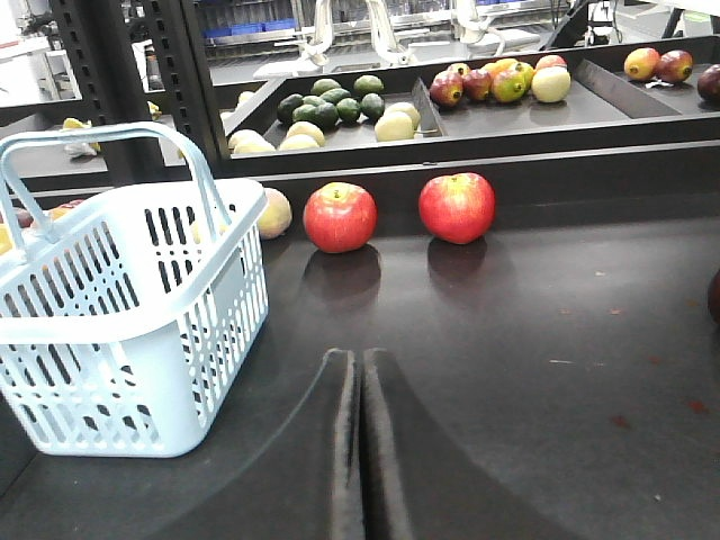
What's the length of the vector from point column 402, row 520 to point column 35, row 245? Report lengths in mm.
about 539 millimeters
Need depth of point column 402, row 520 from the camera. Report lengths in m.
about 0.062 meters
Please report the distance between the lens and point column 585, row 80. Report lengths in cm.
about 141.8 centimeters
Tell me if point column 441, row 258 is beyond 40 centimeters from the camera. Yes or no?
yes
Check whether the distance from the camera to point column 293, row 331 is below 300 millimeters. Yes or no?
no
